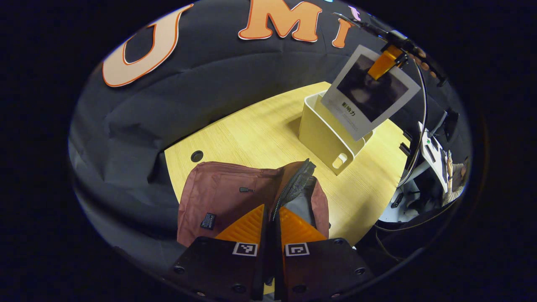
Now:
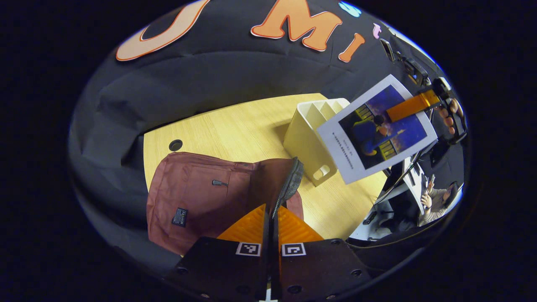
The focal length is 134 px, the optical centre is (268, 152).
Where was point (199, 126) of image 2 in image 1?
[215, 133]
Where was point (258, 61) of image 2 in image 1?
[256, 63]
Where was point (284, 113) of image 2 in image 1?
[294, 106]
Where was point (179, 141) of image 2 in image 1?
[200, 152]
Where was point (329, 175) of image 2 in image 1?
[348, 162]
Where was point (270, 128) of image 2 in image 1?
[284, 125]
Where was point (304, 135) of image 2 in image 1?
[316, 127]
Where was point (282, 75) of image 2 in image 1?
[282, 71]
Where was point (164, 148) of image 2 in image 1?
[187, 161]
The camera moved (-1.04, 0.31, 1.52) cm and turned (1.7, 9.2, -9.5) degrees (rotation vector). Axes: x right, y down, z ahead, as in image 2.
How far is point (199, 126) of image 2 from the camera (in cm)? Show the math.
Match in image 1: (215, 133)
Lens distortion: too large to triangulate
Depth ~ 43.2 cm
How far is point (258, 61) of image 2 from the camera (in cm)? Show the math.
Match in image 1: (256, 63)
Lens distortion: too large to triangulate
Depth ~ 35.7 cm
